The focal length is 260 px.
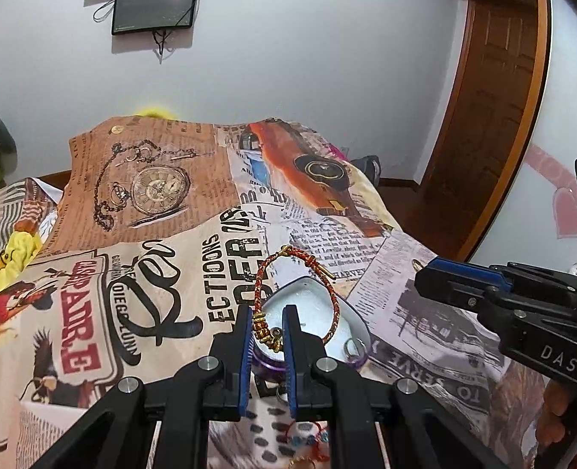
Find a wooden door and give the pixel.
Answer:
[486, 100]

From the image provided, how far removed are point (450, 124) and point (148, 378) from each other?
2280 mm

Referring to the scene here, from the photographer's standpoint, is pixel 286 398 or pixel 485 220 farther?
pixel 485 220

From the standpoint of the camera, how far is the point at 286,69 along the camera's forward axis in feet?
4.092

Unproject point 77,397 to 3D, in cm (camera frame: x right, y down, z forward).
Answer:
(-16.4, 12.7, 12.5)

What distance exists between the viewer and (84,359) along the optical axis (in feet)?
0.513

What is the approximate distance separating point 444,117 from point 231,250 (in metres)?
2.177

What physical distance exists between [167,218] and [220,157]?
0.199 meters

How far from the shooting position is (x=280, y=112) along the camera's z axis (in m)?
1.411

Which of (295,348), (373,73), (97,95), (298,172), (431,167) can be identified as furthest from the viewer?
(431,167)

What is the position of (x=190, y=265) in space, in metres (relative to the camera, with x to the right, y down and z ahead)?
(-0.110, 0.034, 0.280)

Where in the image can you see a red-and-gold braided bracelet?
[296,271]

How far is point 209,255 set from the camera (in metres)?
0.285

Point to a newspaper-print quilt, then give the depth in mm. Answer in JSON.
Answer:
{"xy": [182, 236], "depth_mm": 340}

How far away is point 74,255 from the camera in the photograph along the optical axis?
34.0cm

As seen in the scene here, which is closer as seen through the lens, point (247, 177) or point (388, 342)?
point (388, 342)

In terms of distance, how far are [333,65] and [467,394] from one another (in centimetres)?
162.1

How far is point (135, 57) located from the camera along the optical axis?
905mm

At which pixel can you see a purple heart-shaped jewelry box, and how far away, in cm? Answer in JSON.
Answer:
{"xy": [310, 310], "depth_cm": 23.0}

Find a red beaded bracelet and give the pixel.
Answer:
(307, 435)

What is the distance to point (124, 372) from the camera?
17.0 cm

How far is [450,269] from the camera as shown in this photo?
13.2 cm

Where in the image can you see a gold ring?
(301, 467)
